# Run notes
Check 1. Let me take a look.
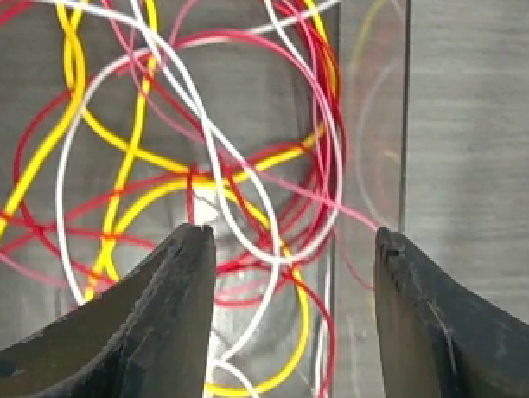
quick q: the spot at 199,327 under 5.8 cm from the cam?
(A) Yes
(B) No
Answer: (B)
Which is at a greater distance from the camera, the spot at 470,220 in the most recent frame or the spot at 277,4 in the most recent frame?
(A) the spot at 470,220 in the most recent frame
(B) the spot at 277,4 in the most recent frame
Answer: (A)
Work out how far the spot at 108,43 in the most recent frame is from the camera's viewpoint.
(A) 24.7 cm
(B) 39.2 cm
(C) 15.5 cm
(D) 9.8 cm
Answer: (A)
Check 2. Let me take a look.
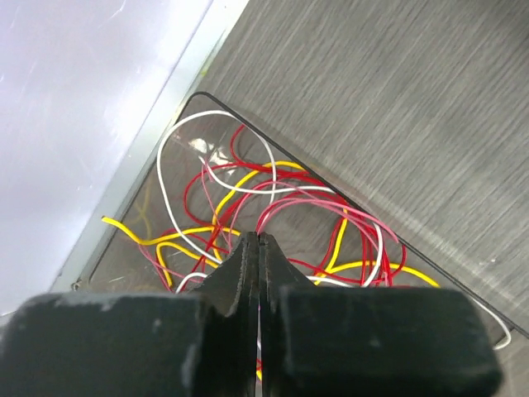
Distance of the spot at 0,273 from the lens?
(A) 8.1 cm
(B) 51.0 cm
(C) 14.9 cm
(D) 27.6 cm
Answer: (D)
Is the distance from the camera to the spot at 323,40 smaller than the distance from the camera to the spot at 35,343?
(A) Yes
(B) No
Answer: (B)
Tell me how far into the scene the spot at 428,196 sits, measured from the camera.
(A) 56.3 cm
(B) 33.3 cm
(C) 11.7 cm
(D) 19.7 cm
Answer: (D)
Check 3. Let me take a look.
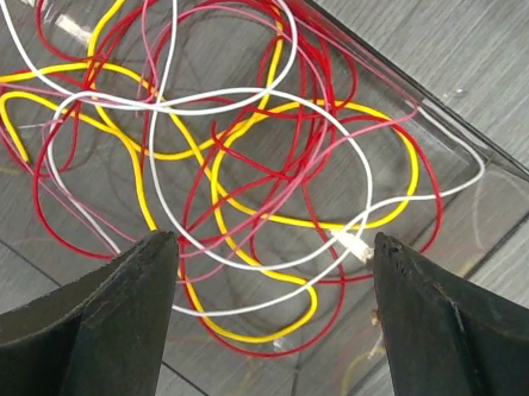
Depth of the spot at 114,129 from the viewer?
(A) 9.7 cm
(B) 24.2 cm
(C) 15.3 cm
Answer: (B)
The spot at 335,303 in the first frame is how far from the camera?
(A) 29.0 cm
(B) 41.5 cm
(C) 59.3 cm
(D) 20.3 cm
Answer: (A)
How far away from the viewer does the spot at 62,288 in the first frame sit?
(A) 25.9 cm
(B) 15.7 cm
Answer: (A)
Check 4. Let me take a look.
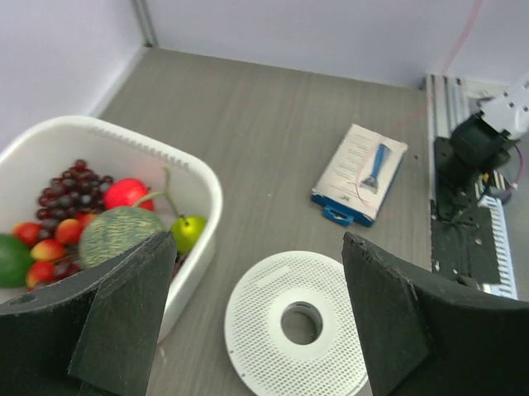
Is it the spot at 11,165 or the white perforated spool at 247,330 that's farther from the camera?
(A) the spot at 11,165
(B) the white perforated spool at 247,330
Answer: (A)
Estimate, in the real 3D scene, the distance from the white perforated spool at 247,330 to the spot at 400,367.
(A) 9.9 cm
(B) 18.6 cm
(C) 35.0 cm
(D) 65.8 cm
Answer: (C)
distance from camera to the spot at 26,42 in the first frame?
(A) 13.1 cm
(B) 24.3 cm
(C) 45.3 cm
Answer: (B)
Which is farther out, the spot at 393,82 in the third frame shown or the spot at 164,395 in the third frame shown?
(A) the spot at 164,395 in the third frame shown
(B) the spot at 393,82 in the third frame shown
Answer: (A)
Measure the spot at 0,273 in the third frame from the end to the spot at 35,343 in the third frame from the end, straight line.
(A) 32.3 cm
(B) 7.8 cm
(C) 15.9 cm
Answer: (A)
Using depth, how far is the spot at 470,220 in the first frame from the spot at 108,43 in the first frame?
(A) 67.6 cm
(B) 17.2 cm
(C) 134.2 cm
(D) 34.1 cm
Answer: (B)
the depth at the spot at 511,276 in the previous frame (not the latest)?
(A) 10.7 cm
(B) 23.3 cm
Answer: (B)
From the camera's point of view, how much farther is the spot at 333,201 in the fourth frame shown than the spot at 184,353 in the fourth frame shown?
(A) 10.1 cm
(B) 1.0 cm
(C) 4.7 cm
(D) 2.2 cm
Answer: (A)
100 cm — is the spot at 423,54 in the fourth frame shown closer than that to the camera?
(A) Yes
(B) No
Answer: (A)
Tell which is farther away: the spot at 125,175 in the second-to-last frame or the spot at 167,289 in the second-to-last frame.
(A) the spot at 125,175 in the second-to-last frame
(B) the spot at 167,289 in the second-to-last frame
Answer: (A)
